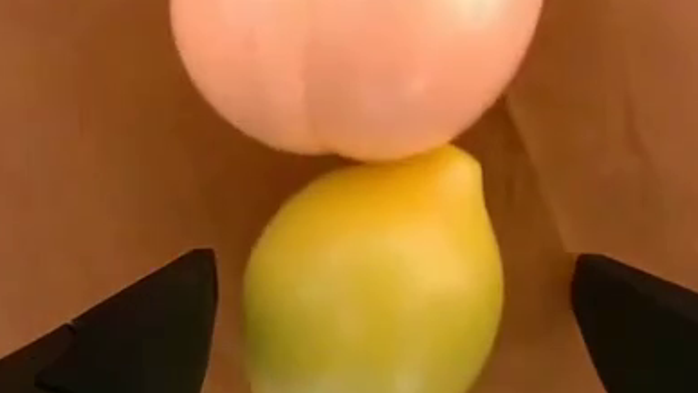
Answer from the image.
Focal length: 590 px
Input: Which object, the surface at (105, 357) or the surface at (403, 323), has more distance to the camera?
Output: It's the surface at (403, 323).
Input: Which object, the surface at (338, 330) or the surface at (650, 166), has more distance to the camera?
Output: It's the surface at (650, 166).
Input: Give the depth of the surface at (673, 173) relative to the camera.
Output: That's 11.8 cm.
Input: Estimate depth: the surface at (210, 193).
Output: The camera is 11.8 cm from the surface at (210, 193).
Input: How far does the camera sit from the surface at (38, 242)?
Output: The camera is 12.0 cm from the surface at (38, 242).
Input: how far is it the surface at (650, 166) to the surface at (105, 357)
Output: 10.4 cm or so.
